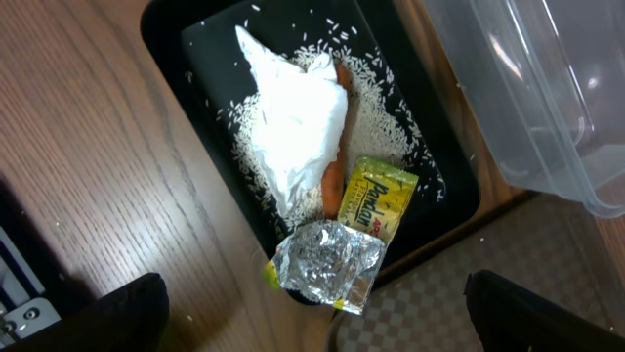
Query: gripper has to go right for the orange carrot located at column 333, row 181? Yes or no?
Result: yes
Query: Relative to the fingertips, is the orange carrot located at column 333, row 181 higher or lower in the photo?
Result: The orange carrot located at column 333, row 181 is higher in the photo.
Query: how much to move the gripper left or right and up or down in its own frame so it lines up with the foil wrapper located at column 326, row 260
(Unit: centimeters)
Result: You'd move 1.0cm right and 10.3cm down.
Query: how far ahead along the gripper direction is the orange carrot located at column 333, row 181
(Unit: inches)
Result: 6.9in in the pointing direction.
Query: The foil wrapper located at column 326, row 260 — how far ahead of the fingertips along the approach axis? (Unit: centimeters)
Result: 13.2cm more.
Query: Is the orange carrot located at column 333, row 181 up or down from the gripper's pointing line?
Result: It's down.
